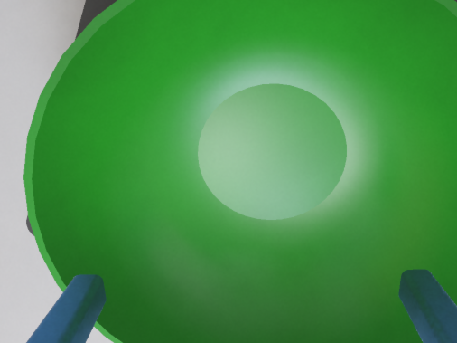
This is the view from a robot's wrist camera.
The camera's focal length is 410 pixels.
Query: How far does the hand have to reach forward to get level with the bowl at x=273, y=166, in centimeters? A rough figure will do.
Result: 10 cm.
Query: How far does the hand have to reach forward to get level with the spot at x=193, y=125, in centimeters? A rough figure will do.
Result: 10 cm.
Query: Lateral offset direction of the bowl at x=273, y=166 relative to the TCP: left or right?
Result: Right.
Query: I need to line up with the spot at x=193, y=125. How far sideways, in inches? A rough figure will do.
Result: 1 in to the left.
